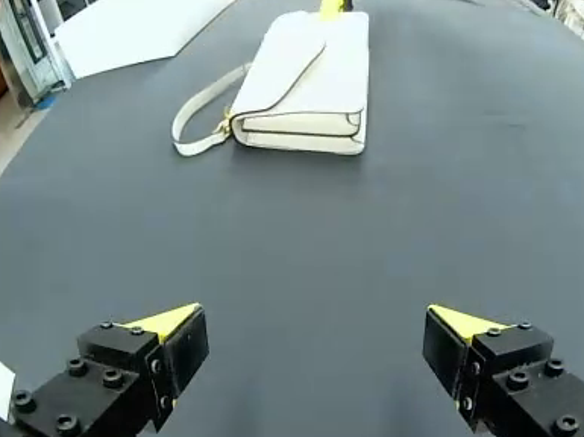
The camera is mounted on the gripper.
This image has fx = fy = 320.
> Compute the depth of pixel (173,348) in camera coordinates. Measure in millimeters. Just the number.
89
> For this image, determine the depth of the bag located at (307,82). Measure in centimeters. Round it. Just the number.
30
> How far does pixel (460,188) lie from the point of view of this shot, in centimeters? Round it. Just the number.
28
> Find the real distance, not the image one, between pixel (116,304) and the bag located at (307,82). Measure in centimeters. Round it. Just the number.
28
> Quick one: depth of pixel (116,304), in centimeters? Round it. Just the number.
25
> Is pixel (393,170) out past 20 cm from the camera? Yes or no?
yes
